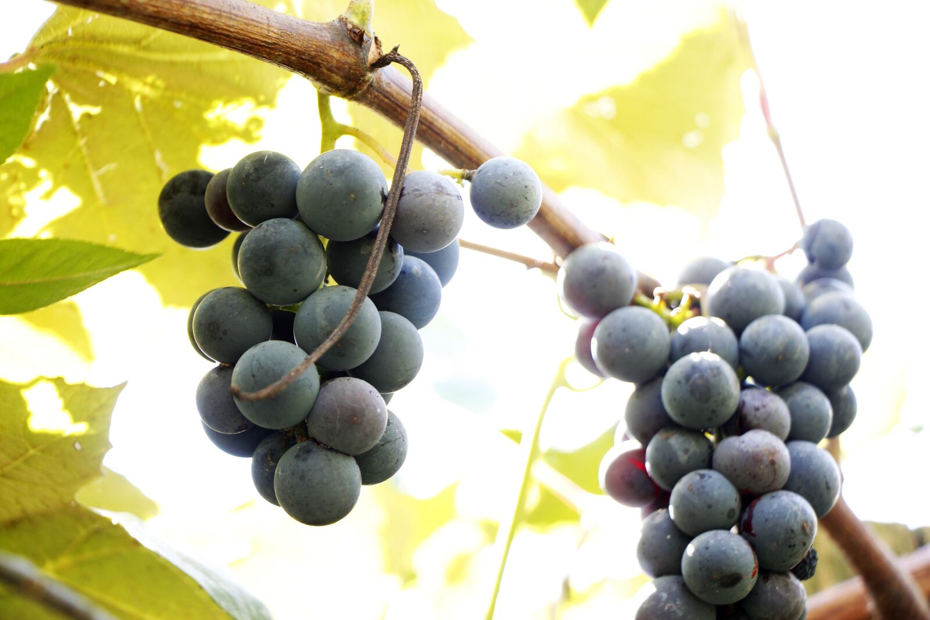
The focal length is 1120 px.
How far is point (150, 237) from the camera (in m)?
0.311
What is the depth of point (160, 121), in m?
0.298
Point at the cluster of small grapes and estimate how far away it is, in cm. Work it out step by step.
Location: (306, 311)
Edges: (264, 495), (370, 161)
Size in the image = √((370 − 264)² + (495 − 161)²) = 350 px
Real size ≈ 6.6 cm
Depth = focal length × real size / size in the image = 1120 × 6.6 / 350 = 21.1 cm
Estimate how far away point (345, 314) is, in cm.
20.4
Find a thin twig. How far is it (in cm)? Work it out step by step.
Location: (378, 240)
Edges: (272, 396), (422, 81)
Size in the image = √((422 − 272)² + (396 − 81)²) = 349 px
Real size ≈ 6.3 cm
Depth = focal length × real size / size in the image = 1120 × 6.3 / 349 = 20.2 cm
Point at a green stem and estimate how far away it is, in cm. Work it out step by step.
Location: (326, 124)
Edges: (322, 93), (330, 150)
Size in the image = √((330 − 322)² + (150 − 93)²) = 58 px
Real size ≈ 1.3 cm
Depth = focal length × real size / size in the image = 1120 × 1.3 / 58 = 25.1 cm
